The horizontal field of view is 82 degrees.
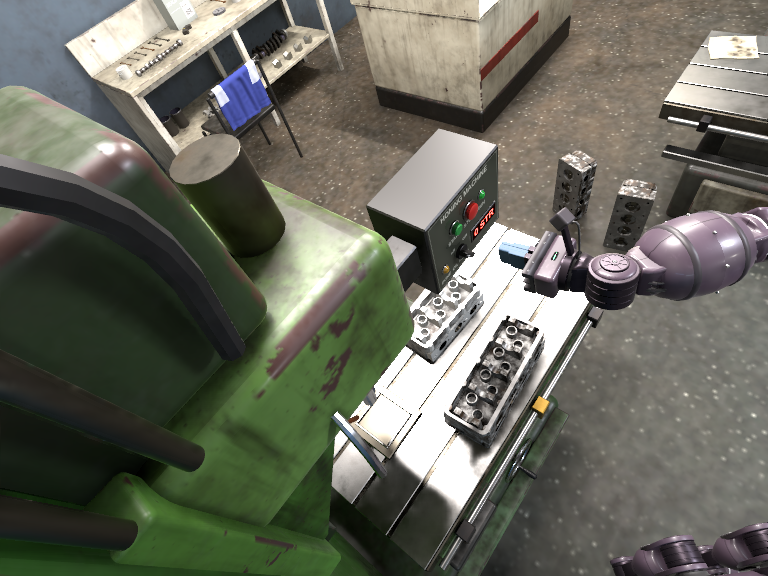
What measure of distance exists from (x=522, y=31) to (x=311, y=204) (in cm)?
297.8

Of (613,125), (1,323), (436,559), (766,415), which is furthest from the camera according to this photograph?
(613,125)

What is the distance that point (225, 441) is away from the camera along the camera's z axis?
0.534m

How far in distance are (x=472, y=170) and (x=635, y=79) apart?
3142 mm

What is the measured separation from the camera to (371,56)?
3304 mm

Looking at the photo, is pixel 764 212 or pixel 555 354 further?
pixel 555 354

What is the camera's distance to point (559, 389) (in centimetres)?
205.5

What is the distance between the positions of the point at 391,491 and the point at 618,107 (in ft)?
9.837

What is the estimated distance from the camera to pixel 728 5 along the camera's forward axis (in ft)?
11.180

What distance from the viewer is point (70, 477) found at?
442 mm

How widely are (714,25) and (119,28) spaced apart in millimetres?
4386

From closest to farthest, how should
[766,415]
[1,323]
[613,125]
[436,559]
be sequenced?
1. [1,323]
2. [436,559]
3. [766,415]
4. [613,125]

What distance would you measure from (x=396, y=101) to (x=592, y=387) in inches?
102.16

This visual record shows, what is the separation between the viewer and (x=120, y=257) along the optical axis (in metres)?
0.388

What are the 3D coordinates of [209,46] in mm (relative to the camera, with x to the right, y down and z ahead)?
(-1244, -1721, 3120)

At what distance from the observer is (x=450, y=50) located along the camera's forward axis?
2.823 metres

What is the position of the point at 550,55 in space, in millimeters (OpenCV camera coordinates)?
(1334, -1862, 3507)

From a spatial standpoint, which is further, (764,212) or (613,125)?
(613,125)

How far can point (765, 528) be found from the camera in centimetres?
119.3

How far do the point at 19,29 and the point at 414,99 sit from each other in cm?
260.2

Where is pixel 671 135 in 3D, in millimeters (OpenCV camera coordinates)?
(1830, -971, 2786)

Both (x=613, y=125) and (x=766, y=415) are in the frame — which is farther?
(x=613, y=125)

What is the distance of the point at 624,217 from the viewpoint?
2.225 meters
